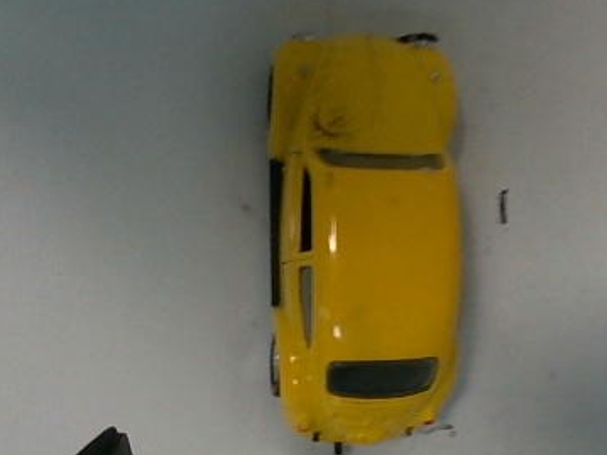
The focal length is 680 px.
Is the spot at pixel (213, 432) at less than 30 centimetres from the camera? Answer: yes
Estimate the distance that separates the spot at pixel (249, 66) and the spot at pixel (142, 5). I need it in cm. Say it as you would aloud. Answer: three centimetres
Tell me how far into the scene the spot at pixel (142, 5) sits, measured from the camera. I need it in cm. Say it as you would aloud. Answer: seventeen centimetres
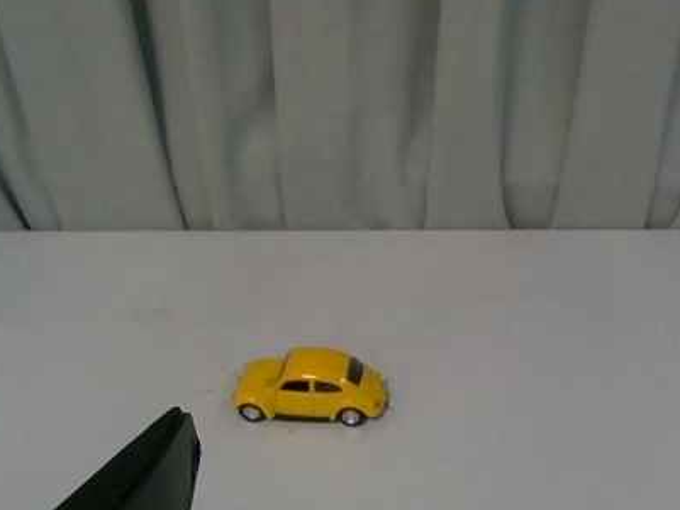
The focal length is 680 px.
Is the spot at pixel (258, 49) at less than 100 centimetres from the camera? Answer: yes
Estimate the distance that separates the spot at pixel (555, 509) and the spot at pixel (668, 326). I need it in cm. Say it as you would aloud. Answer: twenty-three centimetres
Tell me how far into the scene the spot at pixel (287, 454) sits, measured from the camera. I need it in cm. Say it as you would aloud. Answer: forty-four centimetres
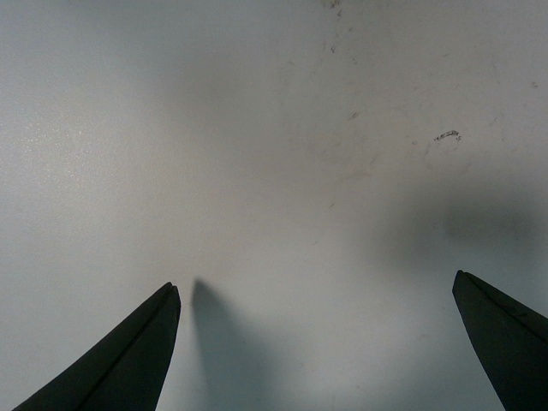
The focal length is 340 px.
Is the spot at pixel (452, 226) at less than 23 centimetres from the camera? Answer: yes
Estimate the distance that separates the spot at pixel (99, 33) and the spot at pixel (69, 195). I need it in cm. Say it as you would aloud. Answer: five centimetres
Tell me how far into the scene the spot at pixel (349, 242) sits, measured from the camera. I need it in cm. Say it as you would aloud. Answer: eleven centimetres
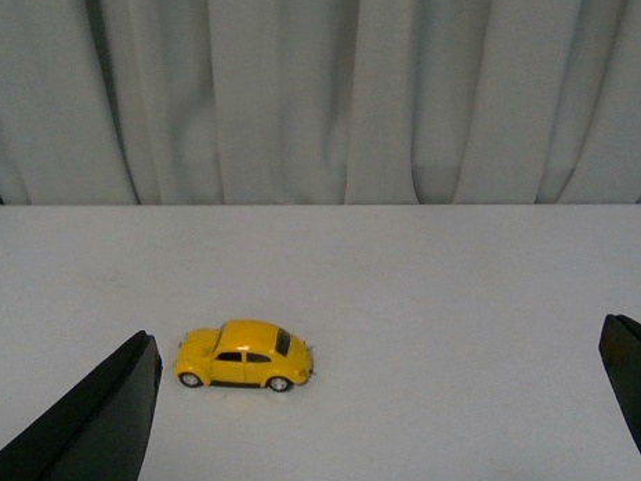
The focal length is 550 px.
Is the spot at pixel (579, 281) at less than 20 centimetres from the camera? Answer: no
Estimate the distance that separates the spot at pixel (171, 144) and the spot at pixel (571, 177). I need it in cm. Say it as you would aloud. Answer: forty-six centimetres
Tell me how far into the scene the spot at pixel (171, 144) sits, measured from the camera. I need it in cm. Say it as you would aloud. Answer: sixty centimetres
